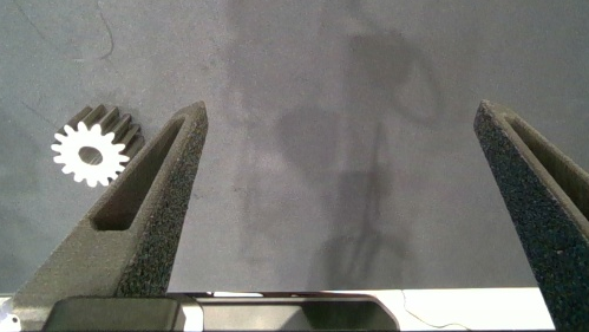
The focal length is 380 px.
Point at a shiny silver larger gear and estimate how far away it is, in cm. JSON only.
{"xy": [100, 140], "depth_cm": 25.0}
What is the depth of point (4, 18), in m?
0.242
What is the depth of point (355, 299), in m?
0.446
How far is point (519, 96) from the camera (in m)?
0.280
